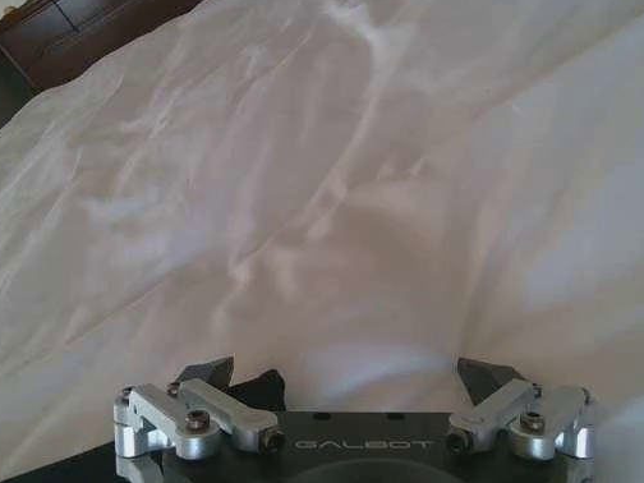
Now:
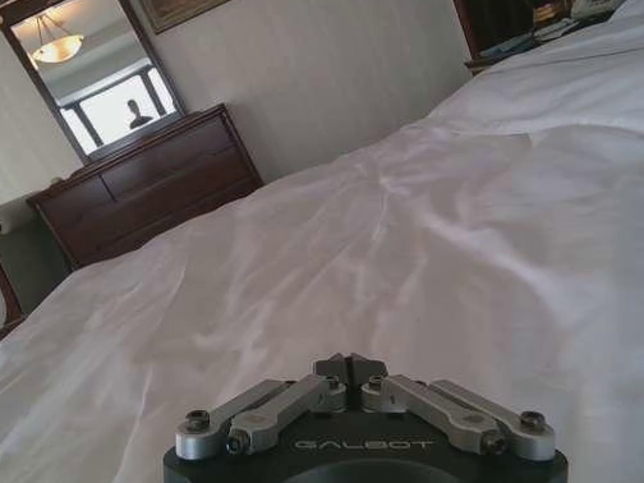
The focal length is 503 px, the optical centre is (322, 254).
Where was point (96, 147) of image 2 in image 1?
out of view
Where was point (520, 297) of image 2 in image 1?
[360, 52]
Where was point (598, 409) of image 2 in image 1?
[370, 117]
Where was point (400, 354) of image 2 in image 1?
[258, 106]
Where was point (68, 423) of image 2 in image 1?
[17, 196]
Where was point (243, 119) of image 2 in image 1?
out of view
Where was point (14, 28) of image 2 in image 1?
out of view
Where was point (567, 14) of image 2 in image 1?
out of view
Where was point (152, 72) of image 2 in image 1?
out of view
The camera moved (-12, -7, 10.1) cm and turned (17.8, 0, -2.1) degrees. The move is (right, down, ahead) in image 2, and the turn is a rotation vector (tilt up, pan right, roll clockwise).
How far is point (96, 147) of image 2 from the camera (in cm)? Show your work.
Same point in image 1: out of view, so can't triangulate
Depth by eye ≈ 297.3 cm
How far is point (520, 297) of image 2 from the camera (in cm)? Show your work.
Same point in image 1: (360, 52)
Lens distortion: small
Without the rotation = (360, 52) rotated by (-17.8, 0, 2.1) degrees = (361, 219)
Disparity in x = 361 - 520 = -159 px
Pixels from centre = 361 - 322 = 39 px
Depth = (focal length * move right - pixels from centre * move ahead) / disparity = (503 * (-12) - 39 * 10.1) / (-159) = (-6036 - 393.9) / (-159) = -6429.9 / (-159) = 40.4 cm
